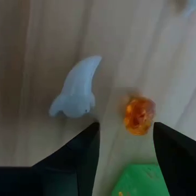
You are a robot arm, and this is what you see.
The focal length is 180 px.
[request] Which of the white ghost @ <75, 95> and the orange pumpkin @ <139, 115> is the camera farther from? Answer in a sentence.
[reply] That's the orange pumpkin.
